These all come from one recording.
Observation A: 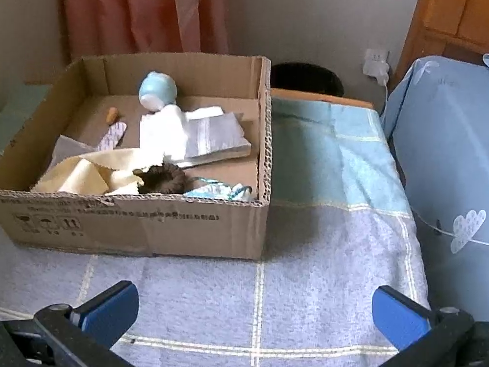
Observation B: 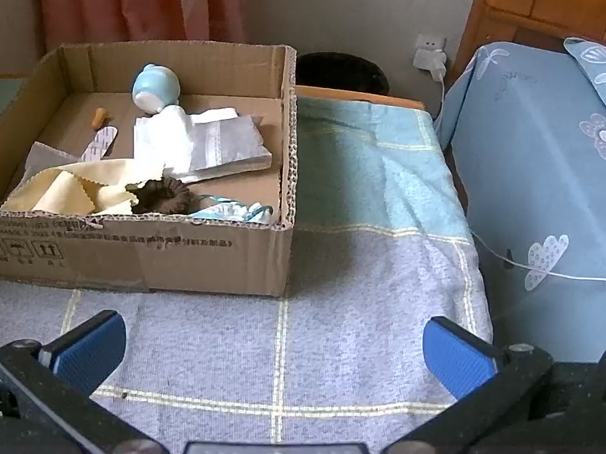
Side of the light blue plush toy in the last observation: left.
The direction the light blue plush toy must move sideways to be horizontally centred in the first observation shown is right.
